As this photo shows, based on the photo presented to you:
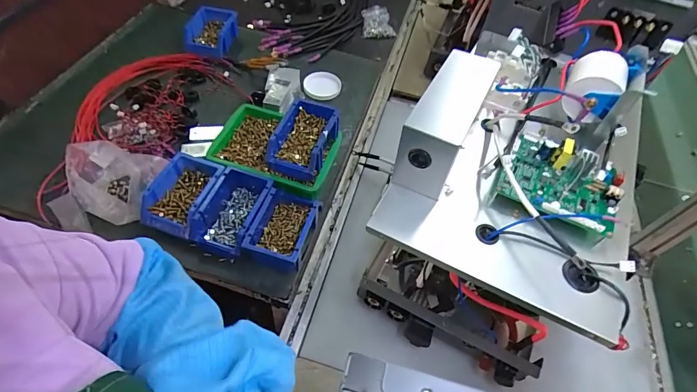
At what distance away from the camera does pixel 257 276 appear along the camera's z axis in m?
0.710

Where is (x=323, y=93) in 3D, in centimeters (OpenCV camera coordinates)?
(-6.6, -27.5, 101.4)

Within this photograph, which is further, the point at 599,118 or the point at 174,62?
the point at 174,62

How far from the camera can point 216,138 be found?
86.2cm

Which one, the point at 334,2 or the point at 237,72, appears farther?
the point at 334,2

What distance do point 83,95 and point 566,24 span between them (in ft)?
3.403

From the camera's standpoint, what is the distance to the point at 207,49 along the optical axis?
101.9 cm

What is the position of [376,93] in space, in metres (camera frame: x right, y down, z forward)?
(0.079, -0.291, 1.072)

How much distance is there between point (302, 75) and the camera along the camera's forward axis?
3.379 ft

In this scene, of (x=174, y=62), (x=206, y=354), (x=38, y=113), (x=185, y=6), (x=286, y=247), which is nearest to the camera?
(x=206, y=354)

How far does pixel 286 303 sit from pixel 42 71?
141.2 cm

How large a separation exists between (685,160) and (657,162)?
5.9 cm

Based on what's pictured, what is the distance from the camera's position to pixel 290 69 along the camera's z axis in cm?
102.0

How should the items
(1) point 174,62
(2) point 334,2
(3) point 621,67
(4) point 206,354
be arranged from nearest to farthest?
(4) point 206,354
(3) point 621,67
(1) point 174,62
(2) point 334,2

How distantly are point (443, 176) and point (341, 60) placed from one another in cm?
74.2

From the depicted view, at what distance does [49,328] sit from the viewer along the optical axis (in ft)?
0.686

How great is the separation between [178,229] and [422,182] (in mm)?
471

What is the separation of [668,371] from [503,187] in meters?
0.528

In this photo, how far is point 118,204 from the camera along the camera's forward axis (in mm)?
739

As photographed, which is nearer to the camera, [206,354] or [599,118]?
[206,354]

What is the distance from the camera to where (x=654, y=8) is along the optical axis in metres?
0.609

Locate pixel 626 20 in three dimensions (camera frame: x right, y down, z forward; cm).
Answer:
(46.0, -29.1, 62.8)

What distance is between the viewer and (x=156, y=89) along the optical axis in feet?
2.991
